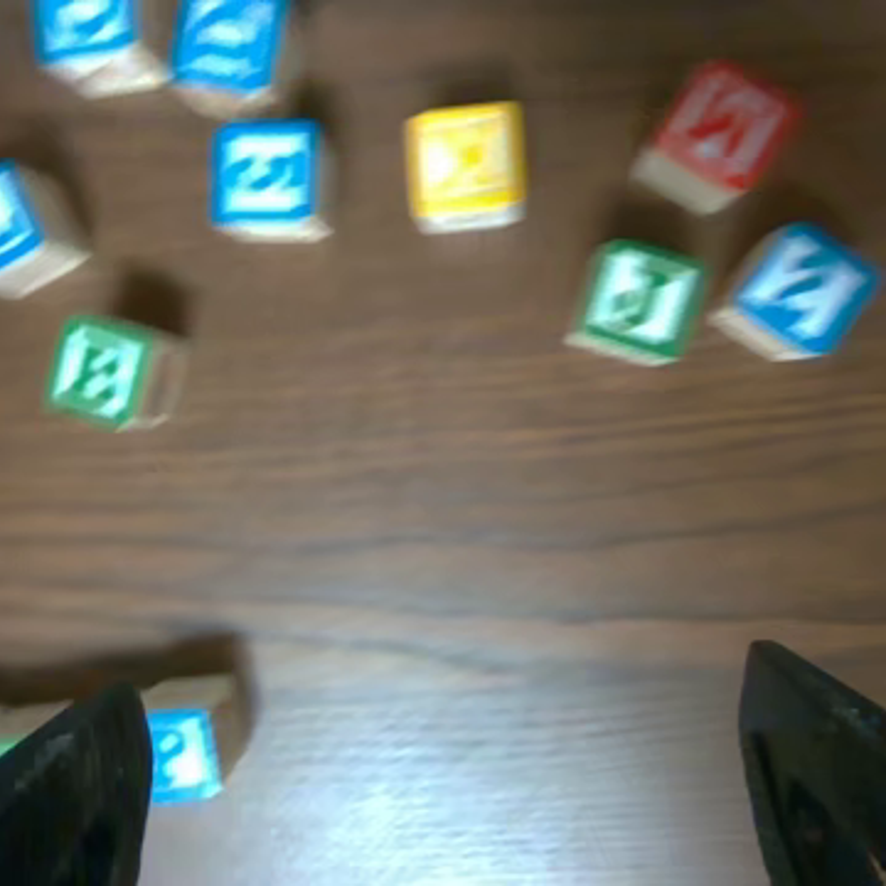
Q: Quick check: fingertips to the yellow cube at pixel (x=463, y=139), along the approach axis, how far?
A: 183 mm
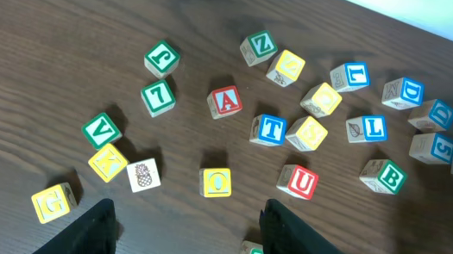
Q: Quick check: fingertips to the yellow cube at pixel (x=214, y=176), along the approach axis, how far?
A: 173 mm
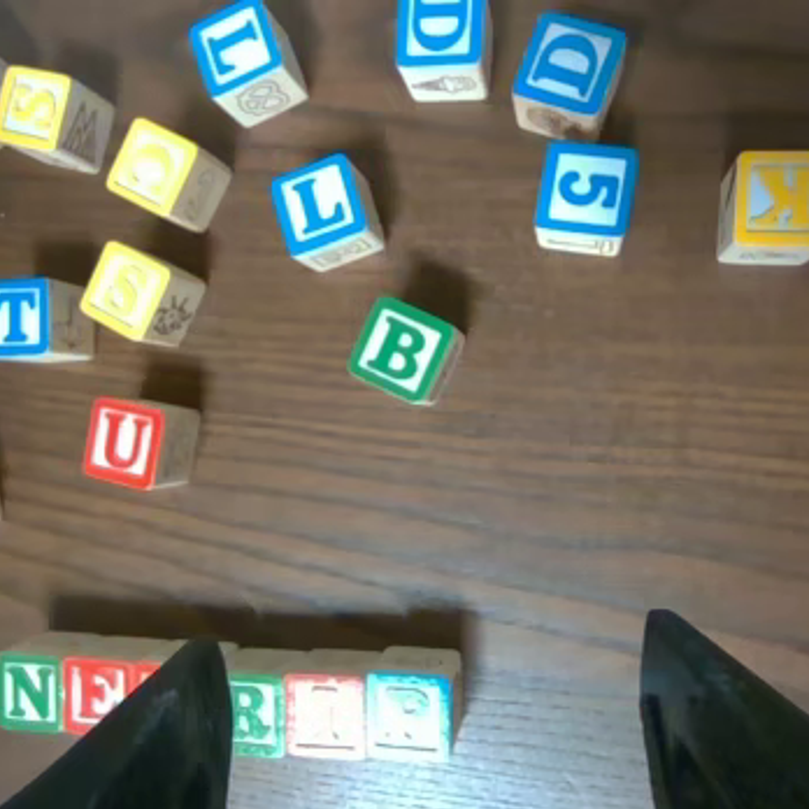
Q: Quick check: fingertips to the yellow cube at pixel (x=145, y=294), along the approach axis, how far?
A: 205 mm
